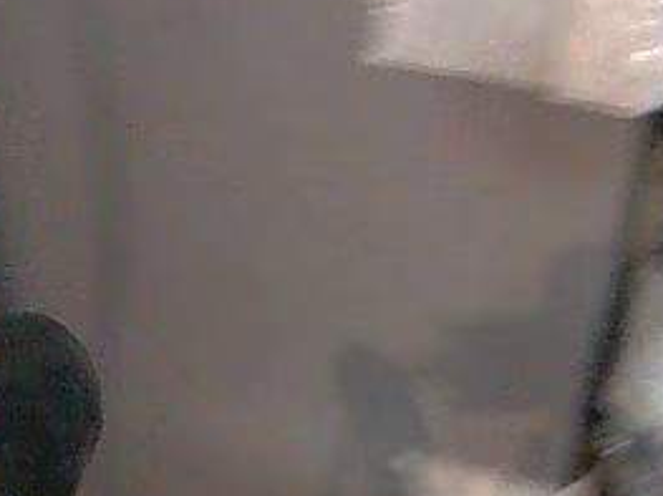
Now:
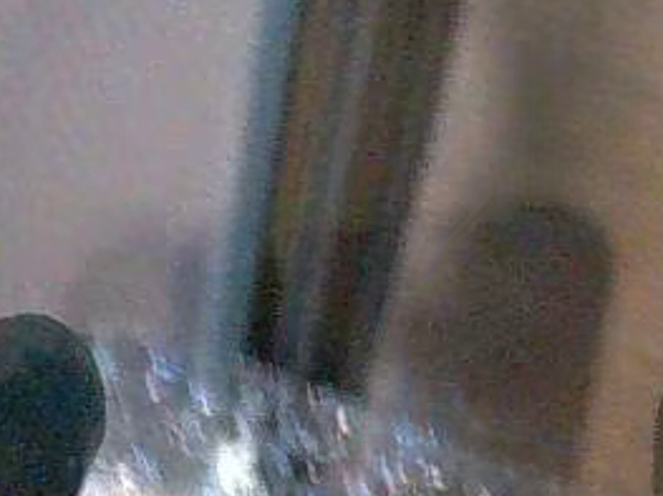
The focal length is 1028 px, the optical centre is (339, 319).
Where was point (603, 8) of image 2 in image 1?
out of view
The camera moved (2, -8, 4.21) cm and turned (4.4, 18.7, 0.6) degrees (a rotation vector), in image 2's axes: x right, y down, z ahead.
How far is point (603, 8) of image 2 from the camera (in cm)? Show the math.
Same point in image 1: out of view, so can't triangulate
Depth by eye ≈ 9.7 cm
